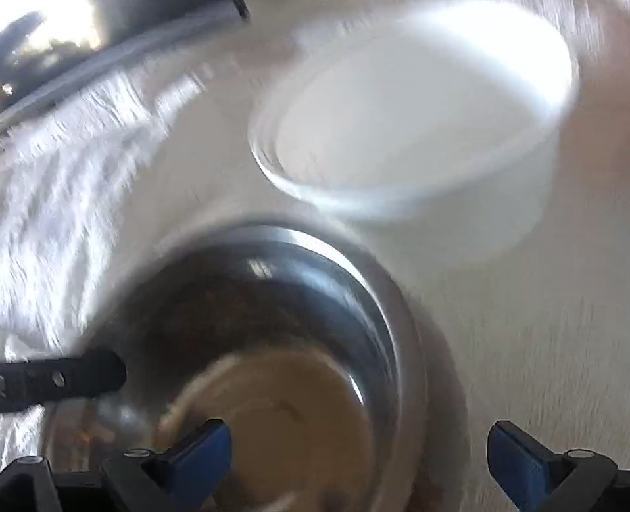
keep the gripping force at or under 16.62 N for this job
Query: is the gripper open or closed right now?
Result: it's open
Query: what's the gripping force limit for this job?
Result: 16.62 N
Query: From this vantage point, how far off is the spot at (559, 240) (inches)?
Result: 8.3 in
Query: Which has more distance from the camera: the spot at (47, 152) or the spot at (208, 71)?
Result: the spot at (47, 152)
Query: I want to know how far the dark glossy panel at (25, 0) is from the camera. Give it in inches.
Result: 14.2 in
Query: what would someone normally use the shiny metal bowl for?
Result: holding or mixing food
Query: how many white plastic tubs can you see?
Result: just one
